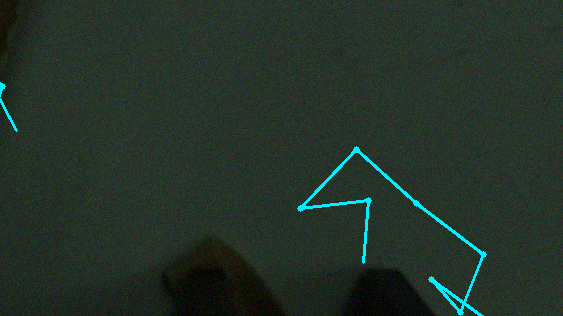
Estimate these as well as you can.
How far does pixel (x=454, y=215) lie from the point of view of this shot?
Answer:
Approx. 168 mm
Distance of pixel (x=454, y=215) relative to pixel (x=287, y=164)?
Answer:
Approx. 36 mm
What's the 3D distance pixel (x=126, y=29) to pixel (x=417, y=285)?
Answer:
Approx. 81 mm
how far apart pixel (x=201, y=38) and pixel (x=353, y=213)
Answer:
Approx. 48 mm
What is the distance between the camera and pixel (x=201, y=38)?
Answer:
Approx. 153 mm
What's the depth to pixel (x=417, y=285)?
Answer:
Approx. 170 mm
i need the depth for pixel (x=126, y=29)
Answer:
Approx. 149 mm
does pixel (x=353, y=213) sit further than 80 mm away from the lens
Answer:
Yes
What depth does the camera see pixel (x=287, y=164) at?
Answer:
Approx. 161 mm
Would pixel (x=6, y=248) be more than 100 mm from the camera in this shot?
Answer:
Yes
